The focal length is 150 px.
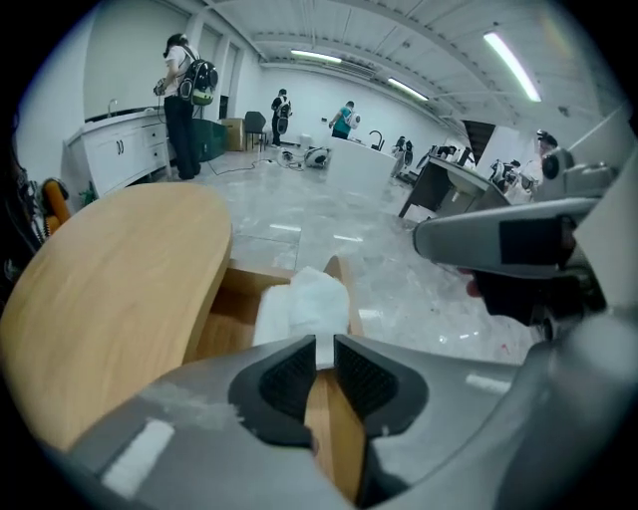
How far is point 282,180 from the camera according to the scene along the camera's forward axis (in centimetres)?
144.9

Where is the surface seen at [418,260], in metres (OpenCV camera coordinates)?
(0.689, -0.008, 0.989)

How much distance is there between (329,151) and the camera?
192.7cm

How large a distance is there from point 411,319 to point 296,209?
1.009 metres

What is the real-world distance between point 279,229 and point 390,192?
6.955 feet

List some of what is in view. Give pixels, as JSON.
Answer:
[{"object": "white counter", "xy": [121, 150]}, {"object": "packet", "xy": [304, 304]}]

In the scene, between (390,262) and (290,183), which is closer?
(390,262)

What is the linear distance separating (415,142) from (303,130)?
328.7cm

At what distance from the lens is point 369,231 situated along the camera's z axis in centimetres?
110.6

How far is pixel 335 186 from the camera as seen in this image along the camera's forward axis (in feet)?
5.390

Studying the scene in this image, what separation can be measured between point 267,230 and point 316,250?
1.020 ft

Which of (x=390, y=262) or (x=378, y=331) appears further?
(x=390, y=262)

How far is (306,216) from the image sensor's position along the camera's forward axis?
1.042m

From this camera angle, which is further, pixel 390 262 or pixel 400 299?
pixel 390 262

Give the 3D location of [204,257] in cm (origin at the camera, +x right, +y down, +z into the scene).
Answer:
(-11.2, -0.4, 12.3)

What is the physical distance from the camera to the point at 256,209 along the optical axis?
97.2 cm

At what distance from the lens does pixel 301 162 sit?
7.205ft

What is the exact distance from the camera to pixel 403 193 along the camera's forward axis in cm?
245.6
